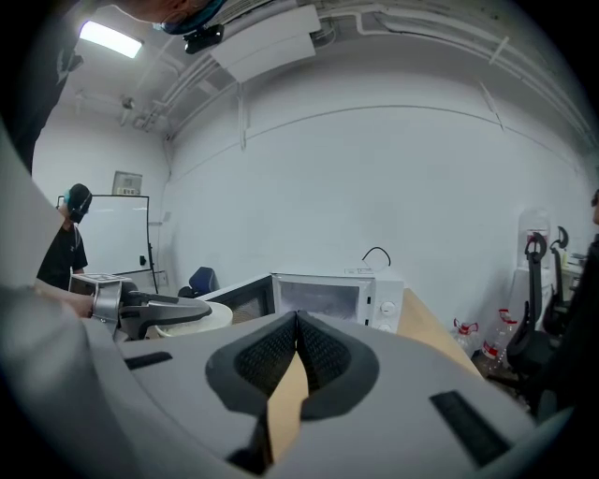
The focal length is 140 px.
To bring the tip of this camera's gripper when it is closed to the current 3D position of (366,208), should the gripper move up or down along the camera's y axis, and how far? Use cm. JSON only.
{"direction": "up", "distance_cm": 25.4}

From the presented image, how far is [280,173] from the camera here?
102.6 cm

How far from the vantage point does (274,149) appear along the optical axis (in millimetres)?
1033

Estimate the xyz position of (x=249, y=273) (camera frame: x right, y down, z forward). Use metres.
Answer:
(-0.441, 0.298, 1.174)

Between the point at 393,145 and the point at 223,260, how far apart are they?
170.3cm

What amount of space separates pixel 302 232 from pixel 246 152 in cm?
91.0

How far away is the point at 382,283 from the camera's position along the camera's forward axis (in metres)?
0.326

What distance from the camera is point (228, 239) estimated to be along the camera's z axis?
1.229 metres

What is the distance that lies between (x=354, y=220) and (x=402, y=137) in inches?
27.53

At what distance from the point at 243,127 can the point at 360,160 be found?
1.152 m

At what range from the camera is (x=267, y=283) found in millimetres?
445

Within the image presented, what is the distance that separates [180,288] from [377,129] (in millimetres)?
2867

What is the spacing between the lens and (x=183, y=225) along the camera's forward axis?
1.494 metres

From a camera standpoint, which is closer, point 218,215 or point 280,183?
point 280,183

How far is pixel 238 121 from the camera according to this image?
1112 mm

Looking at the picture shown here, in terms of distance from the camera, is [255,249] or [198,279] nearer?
[255,249]

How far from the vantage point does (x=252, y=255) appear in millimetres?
1150

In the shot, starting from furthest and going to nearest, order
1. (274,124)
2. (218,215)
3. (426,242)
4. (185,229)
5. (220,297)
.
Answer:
1. (185,229)
2. (218,215)
3. (274,124)
4. (426,242)
5. (220,297)

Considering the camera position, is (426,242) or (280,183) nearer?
(426,242)

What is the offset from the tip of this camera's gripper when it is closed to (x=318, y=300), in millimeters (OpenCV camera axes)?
(90, 223, 496)

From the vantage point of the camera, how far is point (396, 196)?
780 millimetres

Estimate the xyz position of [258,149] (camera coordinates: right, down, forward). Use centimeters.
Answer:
(-35.8, -78.3, 108.0)

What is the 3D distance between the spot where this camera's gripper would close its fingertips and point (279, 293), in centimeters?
40.9

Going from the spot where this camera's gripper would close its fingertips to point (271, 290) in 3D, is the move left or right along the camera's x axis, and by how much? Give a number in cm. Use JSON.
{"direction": "left", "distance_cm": 9.0}

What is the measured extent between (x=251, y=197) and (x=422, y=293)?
1.469 m

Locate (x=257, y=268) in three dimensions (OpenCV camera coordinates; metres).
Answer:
(-0.352, 0.246, 1.139)

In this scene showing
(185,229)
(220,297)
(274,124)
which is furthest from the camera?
(185,229)
